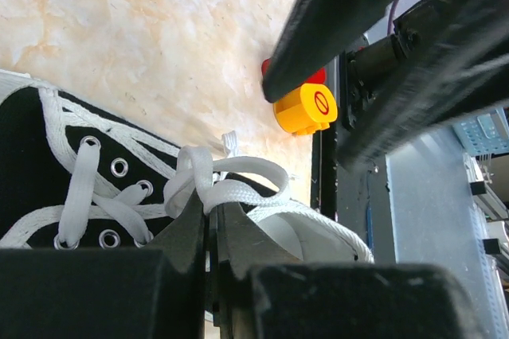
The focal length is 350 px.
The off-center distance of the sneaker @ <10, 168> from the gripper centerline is 0.074 m left.
